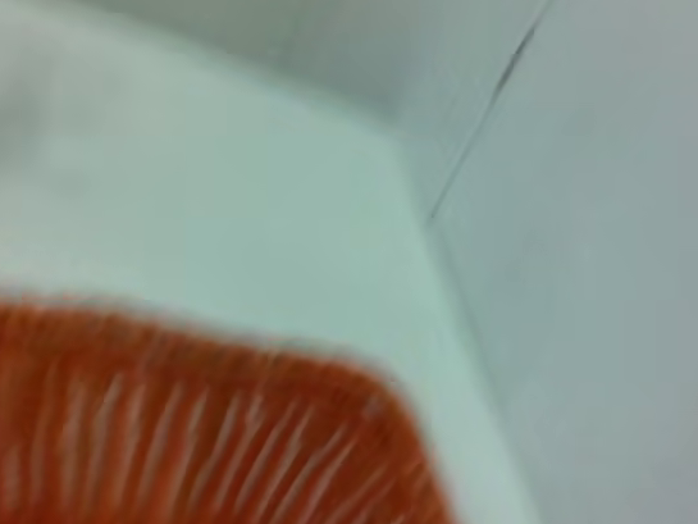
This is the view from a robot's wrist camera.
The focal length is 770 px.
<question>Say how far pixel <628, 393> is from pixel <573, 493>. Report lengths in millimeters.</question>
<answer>Somewhere around 67 millimeters.</answer>
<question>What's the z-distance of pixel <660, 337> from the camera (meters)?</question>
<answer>0.382 meters.</answer>
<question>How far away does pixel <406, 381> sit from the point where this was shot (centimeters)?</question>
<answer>Close to 49.0 centimeters.</answer>
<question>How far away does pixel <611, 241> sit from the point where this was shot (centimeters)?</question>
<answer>Somewhere near 43.5 centimeters.</answer>
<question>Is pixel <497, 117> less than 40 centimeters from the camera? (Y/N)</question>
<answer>N</answer>
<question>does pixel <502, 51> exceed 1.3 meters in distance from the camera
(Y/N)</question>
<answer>N</answer>
